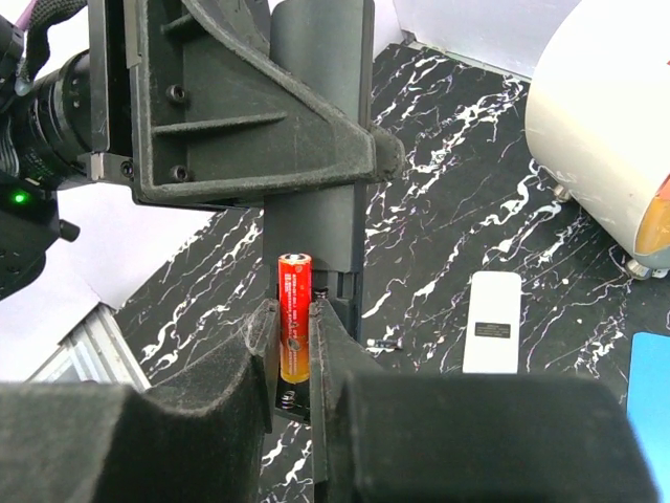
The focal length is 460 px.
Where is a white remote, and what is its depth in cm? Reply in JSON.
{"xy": [496, 288], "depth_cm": 51.6}
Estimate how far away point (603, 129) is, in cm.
37.1
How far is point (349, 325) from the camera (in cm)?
15.2
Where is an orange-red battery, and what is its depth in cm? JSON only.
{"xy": [295, 262], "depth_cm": 13.7}
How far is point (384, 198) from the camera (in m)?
0.662
